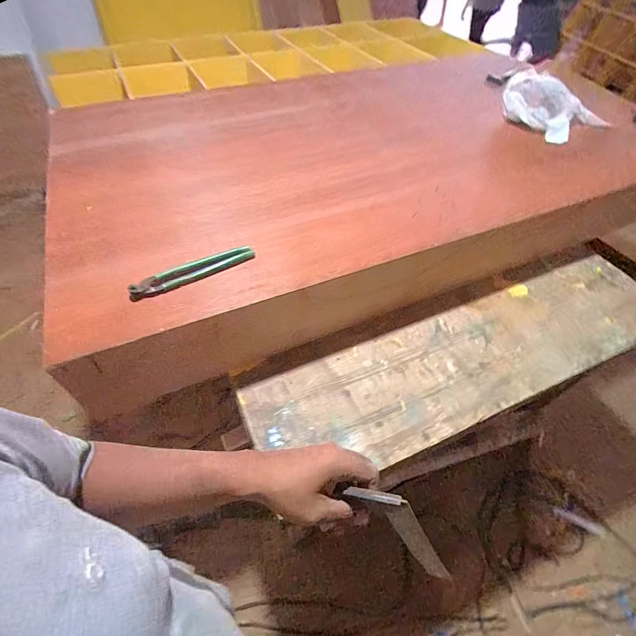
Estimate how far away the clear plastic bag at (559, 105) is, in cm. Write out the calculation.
Endpoints: (513, 74), (606, 127)
Actual size ~ 39.6 cm
Apparent size = sqrt((606 - 513)**2 + (127 - 74)**2) = 107 px
Focal length ~ 360 px
Distance = focal length * actual size / apparent size = 360 * 39.6 / 107 = 133.2 cm
